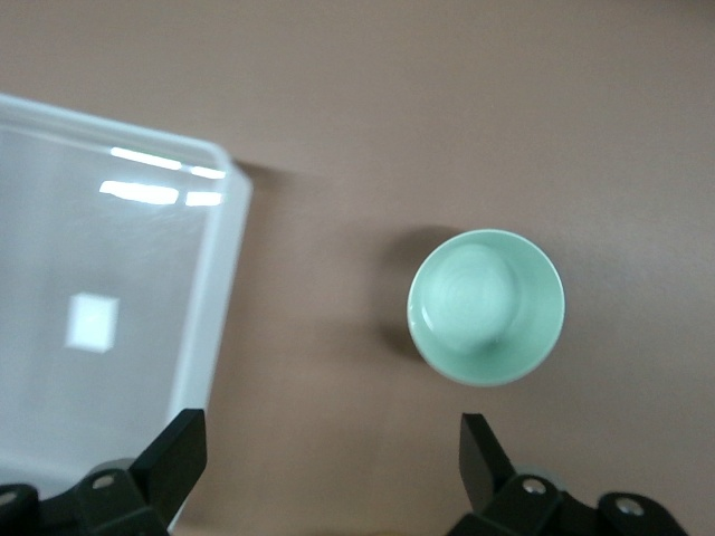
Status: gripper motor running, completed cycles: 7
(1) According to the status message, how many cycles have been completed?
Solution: The status message says 7 cycles have been completed.
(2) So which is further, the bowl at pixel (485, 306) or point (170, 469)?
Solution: The bowl at pixel (485, 306).
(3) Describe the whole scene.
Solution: The camera looks down on a plain, brownish surface with a round, pale green bowl right of centre. A translucent plastic container with bright light reflections fills much of the left side. Two black gripper fingers reach in from the bottom edge.
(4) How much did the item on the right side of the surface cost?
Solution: Can't tell from the photo.
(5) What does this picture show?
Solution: A small mint-green bowl and a translucent plastic container sit on a plain brownish surface, with two black gripper fingers at the bottom edge.
